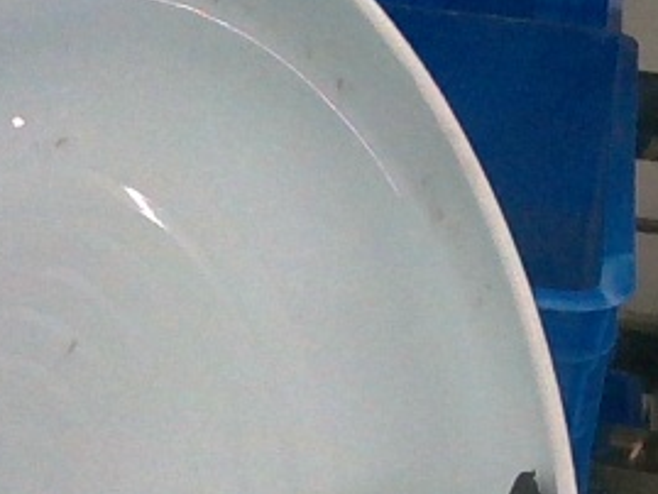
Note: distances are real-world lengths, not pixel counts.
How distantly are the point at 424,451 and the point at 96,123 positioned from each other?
0.07m

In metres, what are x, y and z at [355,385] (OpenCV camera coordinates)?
(0.003, 0.016, 0.114)

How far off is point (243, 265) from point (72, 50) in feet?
0.13

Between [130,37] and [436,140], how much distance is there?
5.6 cm

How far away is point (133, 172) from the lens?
13.5cm

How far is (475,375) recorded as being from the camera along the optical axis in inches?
3.83

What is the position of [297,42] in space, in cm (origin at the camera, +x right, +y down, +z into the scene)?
(-0.3, -2.3, 11.5)

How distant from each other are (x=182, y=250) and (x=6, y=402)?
34 millimetres

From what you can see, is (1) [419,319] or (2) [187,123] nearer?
(1) [419,319]

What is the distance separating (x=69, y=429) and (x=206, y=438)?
0.02 metres

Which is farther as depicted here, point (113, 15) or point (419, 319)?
point (113, 15)

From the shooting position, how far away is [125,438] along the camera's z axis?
0.425 feet

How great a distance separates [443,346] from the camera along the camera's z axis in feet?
0.34

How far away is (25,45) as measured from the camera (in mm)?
143

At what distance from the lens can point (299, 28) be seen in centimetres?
11.3

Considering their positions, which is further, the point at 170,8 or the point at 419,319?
the point at 170,8

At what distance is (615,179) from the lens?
21.51 inches

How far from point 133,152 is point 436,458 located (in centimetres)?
5.9

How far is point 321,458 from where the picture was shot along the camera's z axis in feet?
0.38

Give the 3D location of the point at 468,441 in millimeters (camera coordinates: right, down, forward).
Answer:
(14, 20, 99)

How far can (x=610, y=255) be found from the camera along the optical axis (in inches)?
17.77
